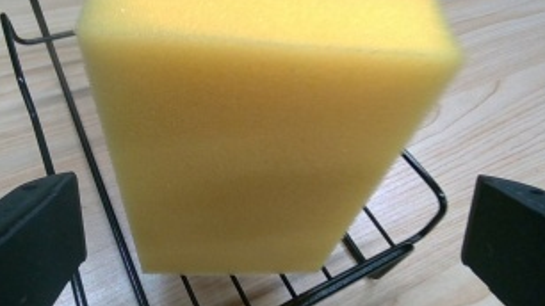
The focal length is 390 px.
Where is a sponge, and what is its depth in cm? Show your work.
Pixel: (257, 118)
Endpoints: (98, 112), (426, 112)
Span in the image = 426 − 98 = 328 px
Actual span ≈ 6.7 cm
Distance = focal length × actual span ÷ span in the image = 390 × 6.7 ÷ 328 = 8.0 cm
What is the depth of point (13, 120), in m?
0.23
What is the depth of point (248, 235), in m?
0.12
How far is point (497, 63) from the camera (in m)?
0.31
